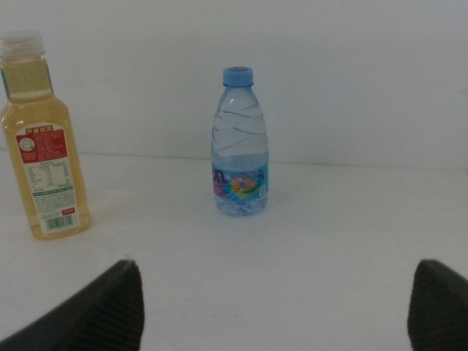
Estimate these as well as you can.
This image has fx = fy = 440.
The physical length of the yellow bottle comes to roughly 20 cm.
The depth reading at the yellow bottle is 42 cm.
